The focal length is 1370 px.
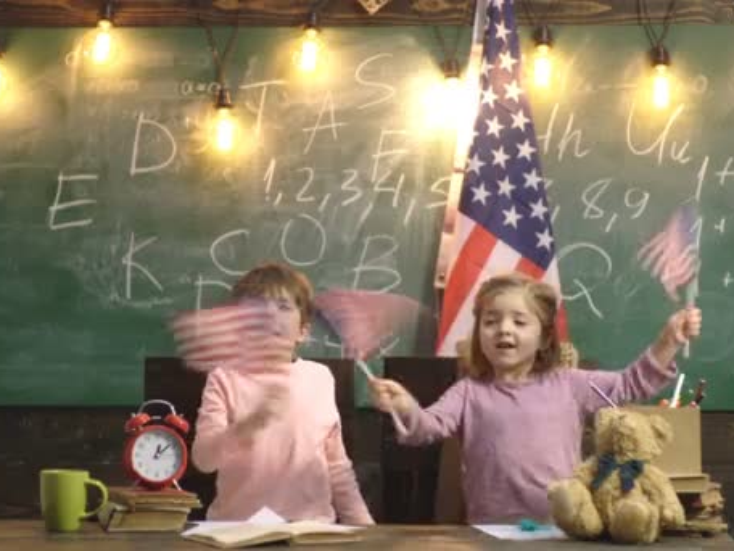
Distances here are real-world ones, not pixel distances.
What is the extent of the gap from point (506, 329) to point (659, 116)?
1.57 m

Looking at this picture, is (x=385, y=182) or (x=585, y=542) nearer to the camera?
(x=585, y=542)

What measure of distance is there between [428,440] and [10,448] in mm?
1975

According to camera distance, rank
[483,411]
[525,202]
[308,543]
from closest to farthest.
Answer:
1. [308,543]
2. [483,411]
3. [525,202]

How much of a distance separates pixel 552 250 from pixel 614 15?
2.68 feet

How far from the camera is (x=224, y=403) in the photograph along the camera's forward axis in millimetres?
3322

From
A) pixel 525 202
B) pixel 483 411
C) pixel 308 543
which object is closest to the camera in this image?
pixel 308 543

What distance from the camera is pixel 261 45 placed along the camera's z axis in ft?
14.8

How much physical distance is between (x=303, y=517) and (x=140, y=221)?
1.51 m

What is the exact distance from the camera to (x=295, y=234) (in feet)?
14.7

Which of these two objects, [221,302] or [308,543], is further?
[221,302]

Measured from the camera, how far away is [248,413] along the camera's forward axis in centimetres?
336

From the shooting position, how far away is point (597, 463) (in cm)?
244

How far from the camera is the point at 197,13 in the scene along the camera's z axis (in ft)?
14.9

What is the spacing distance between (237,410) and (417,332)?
1.18 m

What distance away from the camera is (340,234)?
4.46m

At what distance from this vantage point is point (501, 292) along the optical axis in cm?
321

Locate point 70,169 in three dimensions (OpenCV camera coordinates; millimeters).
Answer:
(-979, -348, 4520)

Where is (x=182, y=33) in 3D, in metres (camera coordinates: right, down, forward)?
(-0.61, -0.80, 4.53)

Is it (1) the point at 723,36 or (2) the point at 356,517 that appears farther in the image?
(1) the point at 723,36

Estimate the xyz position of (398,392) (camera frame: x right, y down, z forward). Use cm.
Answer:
(6, 24, 277)

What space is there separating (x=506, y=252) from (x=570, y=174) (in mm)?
365
